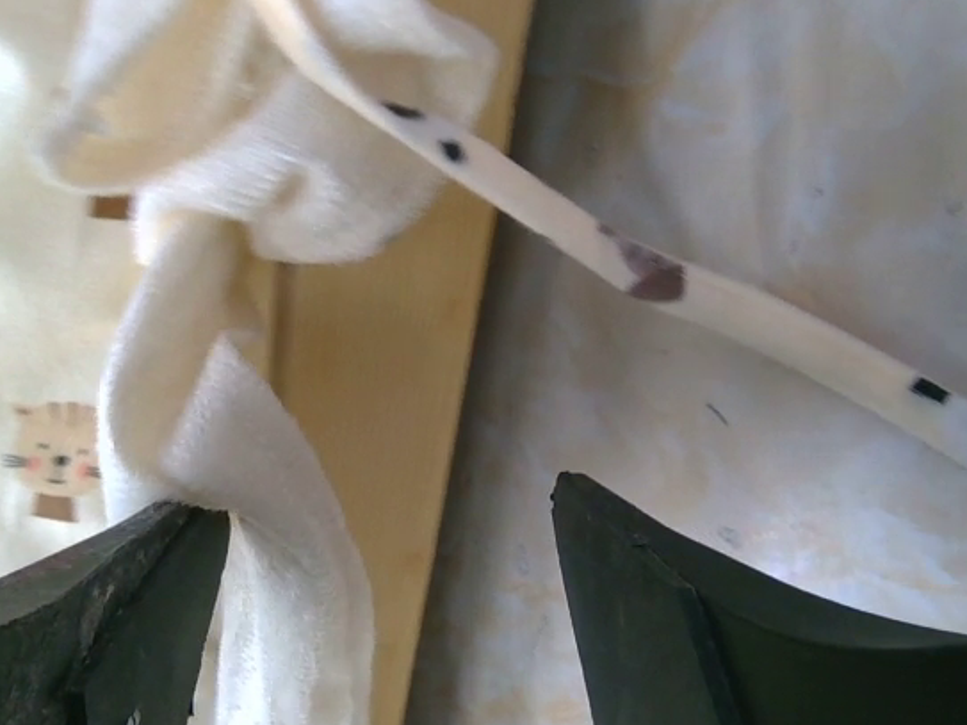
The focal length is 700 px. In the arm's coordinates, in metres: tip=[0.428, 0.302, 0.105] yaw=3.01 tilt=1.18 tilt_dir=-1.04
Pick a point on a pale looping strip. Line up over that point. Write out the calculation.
Pale looping strip: pixel (909, 403)
Spot straight below the gripper: (395, 485)
Gap right in the picture ≈ 0.066 m
Gap up in the picture ≈ 0.019 m
Picture right, in the arm's axes = (cos(yaw), sin(yaw)) = (cos(3.01), sin(3.01)) = (-0.991, 0.131)
Picture up, in the arm's axes = (-sin(yaw), cos(yaw)) = (-0.131, -0.991)
Move = gap right * picture right + gap up * picture up = 0.066 * (-0.991, 0.131) + 0.019 * (-0.131, -0.991) = (-0.068, -0.010) m
Goal = tip + move = (0.428, 0.302) + (-0.068, -0.010) = (0.360, 0.292) m
Length of the move = sqrt((-0.068)^2 + (-0.010)^2) = 0.069 m
Lined up before moving (within 0.02 m)? 0.069 >= 0.02, so no
